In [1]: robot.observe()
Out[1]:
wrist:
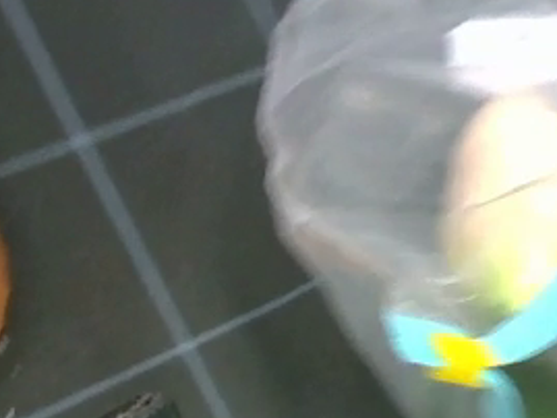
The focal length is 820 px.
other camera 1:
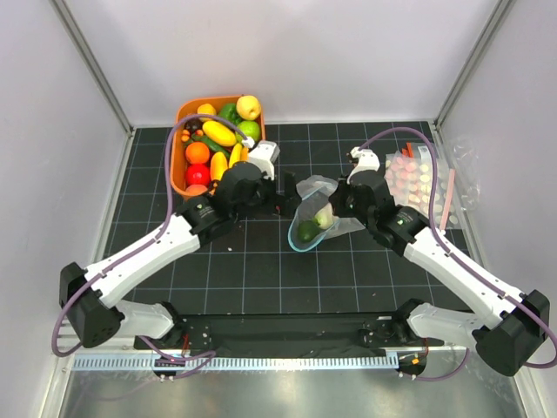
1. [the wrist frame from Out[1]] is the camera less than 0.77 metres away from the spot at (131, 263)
yes
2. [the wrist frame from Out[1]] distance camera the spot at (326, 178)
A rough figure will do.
about 0.40 metres
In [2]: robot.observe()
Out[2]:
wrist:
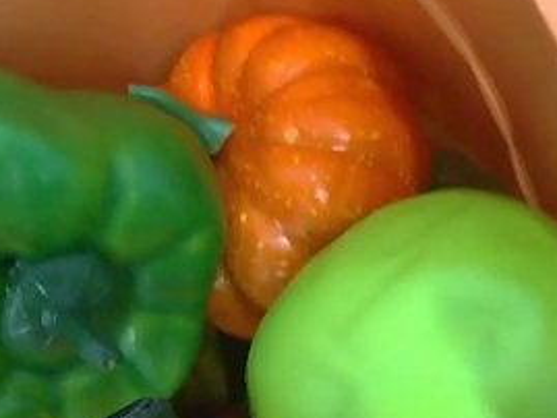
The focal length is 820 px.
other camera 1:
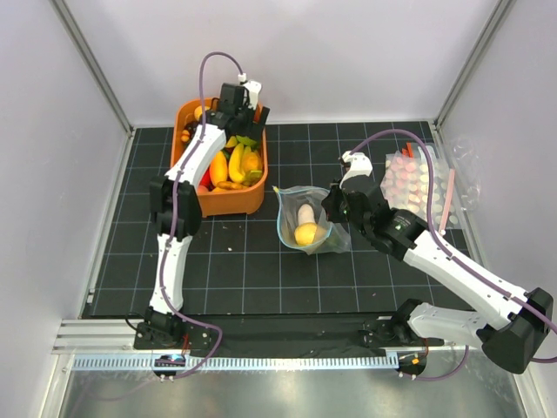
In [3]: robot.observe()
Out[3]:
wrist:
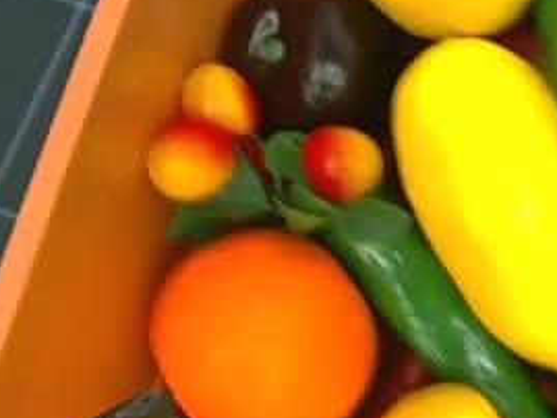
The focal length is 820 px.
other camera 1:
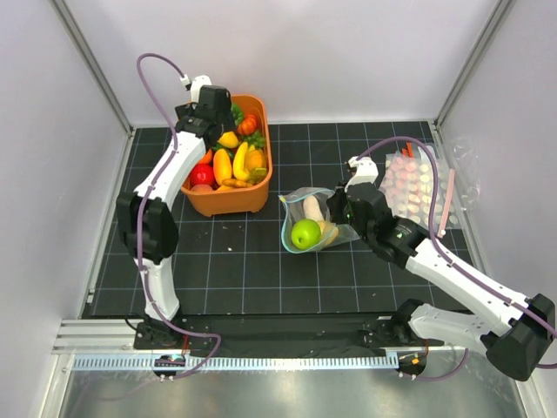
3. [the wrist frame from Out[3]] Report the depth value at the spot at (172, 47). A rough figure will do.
about 0.27 metres
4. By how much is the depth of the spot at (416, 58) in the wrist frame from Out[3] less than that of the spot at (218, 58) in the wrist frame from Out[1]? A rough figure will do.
0.17 metres
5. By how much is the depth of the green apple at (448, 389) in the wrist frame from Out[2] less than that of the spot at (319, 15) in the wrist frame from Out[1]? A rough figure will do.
0.31 metres
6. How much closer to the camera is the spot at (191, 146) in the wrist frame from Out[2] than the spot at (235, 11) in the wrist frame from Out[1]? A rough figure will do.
0.26 metres
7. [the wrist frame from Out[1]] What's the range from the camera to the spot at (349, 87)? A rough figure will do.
about 0.42 metres
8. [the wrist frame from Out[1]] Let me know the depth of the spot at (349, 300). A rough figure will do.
about 0.39 metres
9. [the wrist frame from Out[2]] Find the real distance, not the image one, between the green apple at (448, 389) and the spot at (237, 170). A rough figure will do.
about 0.08 metres
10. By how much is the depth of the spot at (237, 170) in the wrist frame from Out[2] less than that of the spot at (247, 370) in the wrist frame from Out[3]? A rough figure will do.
0.07 metres
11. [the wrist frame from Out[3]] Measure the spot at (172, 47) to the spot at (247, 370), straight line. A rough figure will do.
about 0.10 metres
